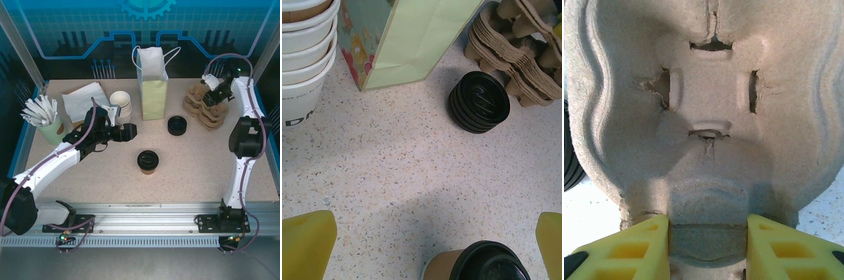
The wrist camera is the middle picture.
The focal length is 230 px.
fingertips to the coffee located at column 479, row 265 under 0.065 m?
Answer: No
